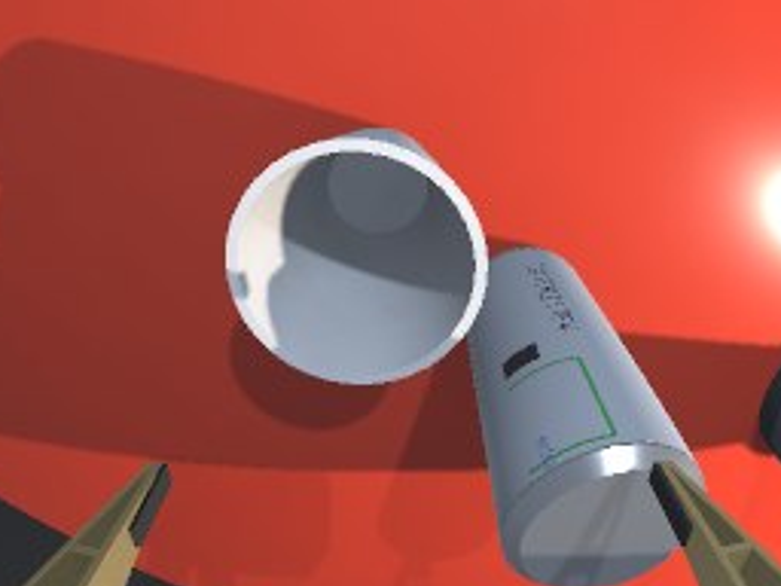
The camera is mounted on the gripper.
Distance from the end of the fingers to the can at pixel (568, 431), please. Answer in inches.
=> 1.7
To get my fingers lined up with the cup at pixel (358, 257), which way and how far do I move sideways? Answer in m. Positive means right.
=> -0.019
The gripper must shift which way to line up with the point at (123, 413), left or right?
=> left
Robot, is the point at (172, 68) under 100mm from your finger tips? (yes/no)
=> No.
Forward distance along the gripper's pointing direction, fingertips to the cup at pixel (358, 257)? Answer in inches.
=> 4.6
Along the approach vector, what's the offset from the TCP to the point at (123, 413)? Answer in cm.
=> 14.7
